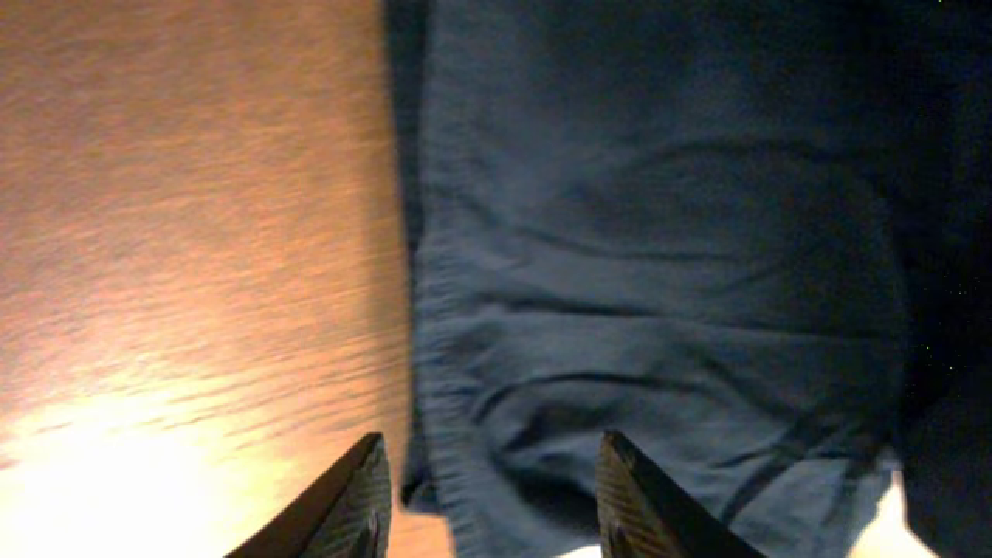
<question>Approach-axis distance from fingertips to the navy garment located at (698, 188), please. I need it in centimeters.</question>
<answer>The navy garment located at (698, 188): 12 centimeters.</answer>
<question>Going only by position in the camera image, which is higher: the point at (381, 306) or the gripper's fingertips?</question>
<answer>In the camera image, the point at (381, 306) appears higher than the gripper's fingertips.</answer>
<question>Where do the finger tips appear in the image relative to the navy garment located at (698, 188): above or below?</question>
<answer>The finger tips appear below the navy garment located at (698, 188) in the image.</answer>
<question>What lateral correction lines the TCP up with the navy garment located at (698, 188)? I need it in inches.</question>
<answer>3 inches to the right, more or less.</answer>
